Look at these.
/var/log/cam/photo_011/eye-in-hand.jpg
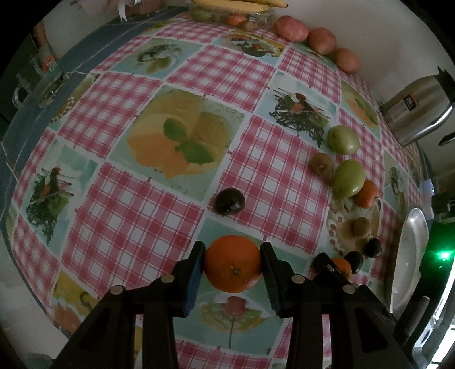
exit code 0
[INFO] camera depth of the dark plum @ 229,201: 0.143 meters
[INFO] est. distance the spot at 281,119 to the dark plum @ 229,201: 0.132 meters
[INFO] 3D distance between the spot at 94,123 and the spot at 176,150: 0.125 meters
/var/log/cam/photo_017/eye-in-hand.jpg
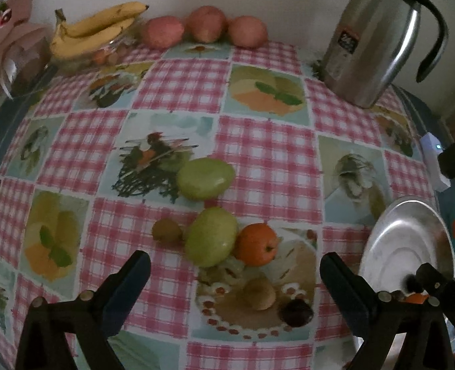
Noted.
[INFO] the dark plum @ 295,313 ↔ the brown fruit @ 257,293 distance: 0.041 meters
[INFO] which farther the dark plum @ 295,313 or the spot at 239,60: The spot at 239,60
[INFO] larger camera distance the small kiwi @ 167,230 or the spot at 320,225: The spot at 320,225
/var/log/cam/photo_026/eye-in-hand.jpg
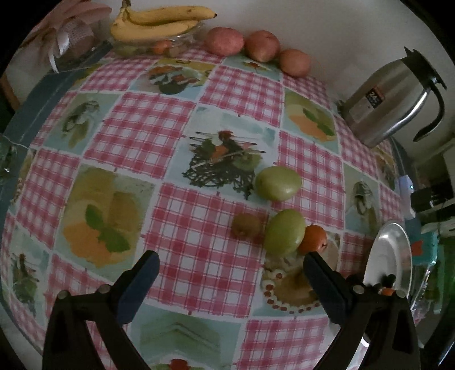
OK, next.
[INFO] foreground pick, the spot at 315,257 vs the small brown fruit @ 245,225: The spot at 315,257
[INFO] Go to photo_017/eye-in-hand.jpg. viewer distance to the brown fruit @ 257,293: 0.150 meters
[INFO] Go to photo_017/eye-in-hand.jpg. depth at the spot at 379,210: 0.204 meters
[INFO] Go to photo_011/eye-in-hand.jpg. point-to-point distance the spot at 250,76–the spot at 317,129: 0.122 meters
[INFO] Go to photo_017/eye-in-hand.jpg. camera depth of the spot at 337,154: 0.232 meters
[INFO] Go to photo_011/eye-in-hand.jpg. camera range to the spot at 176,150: 0.165 meters
